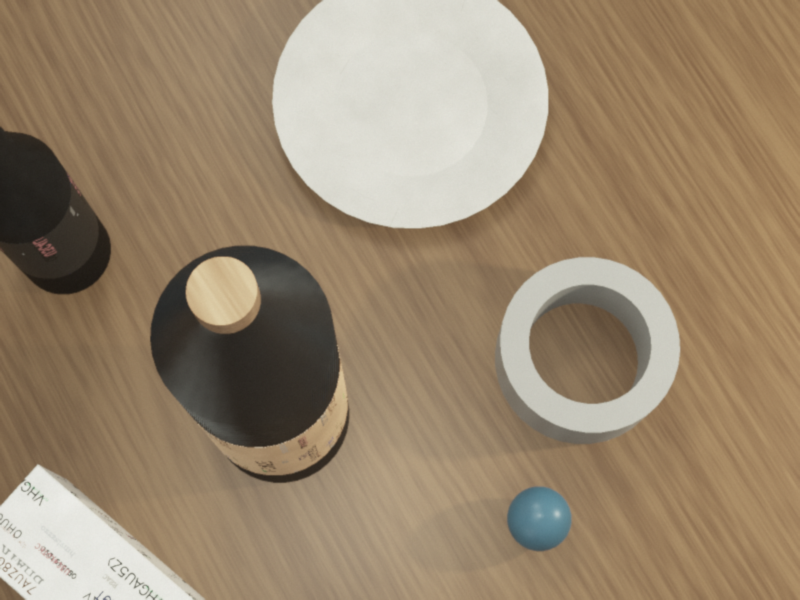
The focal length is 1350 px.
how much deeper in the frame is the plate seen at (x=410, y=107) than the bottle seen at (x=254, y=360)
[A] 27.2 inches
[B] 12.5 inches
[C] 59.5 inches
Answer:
B
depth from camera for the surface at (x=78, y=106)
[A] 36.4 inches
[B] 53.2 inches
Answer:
A
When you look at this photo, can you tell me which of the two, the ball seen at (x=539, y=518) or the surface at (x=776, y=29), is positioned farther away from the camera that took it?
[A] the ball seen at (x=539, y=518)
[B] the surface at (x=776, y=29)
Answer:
B
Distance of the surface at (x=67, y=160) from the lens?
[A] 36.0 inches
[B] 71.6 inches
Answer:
A
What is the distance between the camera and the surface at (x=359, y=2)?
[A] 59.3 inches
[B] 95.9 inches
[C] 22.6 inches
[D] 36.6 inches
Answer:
D
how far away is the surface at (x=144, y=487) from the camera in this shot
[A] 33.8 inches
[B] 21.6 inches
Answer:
A
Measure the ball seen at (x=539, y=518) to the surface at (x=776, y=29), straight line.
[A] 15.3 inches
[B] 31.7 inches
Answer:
A
